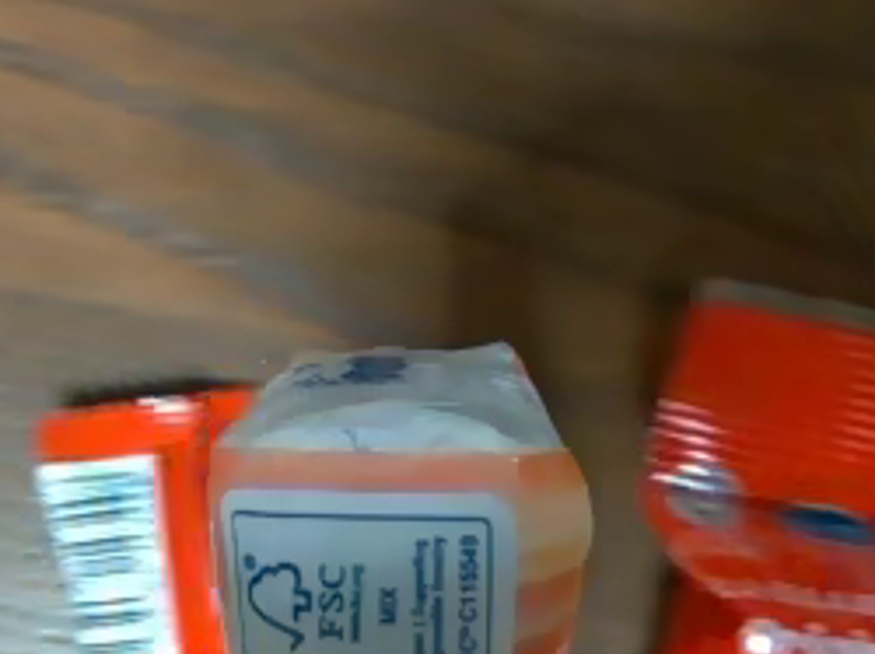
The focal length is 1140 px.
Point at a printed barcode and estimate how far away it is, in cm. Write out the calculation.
Location: (103, 491)
Edges: (64, 579), (165, 566)
Apparent span = √((165 − 64)² + (579 − 566)²) = 102 px
Actual span ≈ 1.5 cm
Depth = focal length × actual span / apparent span = 1140 × 1.5 / 102 = 16.8 cm
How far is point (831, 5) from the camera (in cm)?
16.6
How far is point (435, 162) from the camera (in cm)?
16.8
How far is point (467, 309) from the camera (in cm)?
16.9
